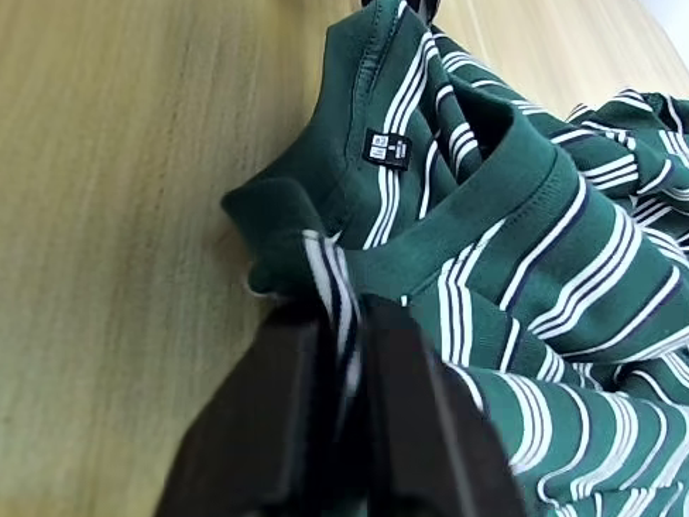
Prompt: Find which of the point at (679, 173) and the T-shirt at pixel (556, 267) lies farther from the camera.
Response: point at (679, 173)

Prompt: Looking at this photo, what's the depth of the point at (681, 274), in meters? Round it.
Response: 0.14

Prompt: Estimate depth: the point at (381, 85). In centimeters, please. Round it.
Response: 15

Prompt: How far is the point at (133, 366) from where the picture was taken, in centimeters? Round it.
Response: 10

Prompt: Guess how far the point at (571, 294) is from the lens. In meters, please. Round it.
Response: 0.13

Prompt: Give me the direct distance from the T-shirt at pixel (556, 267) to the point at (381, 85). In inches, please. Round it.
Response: 3

